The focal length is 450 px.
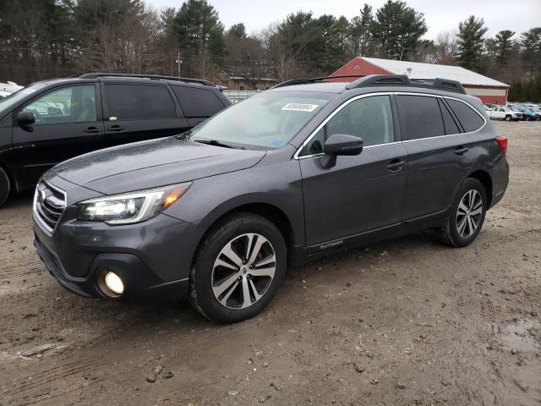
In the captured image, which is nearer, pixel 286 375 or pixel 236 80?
pixel 286 375

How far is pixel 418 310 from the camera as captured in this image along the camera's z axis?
11.6 ft

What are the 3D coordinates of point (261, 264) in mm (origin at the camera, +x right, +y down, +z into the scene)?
(-64, 443, 3238)

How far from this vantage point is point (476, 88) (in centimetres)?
5794

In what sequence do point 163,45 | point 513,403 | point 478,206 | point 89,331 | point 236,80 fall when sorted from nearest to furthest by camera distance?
point 513,403 < point 89,331 < point 478,206 < point 163,45 < point 236,80

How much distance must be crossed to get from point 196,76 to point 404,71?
27.1m

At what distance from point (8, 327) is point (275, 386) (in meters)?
1.96

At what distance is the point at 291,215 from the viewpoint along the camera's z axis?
10.9 ft

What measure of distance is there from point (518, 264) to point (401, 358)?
245 centimetres

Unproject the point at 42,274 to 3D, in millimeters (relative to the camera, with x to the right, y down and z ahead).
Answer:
(-2042, 640, 4012)

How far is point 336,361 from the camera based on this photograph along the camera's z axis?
284 cm

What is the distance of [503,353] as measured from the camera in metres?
3.00

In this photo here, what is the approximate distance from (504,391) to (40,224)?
319 cm

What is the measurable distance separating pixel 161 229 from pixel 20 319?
144 cm

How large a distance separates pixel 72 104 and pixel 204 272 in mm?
4368

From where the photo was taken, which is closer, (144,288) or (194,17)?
(144,288)

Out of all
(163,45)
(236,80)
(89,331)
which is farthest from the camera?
(236,80)

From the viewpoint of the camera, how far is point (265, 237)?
126 inches

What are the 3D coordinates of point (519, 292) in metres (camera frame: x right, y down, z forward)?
(2.21, 0.79, 3.97)

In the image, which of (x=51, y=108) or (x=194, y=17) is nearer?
(x=51, y=108)

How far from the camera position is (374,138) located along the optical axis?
394 cm

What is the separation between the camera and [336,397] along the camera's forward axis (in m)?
2.53

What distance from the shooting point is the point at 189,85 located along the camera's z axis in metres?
7.21
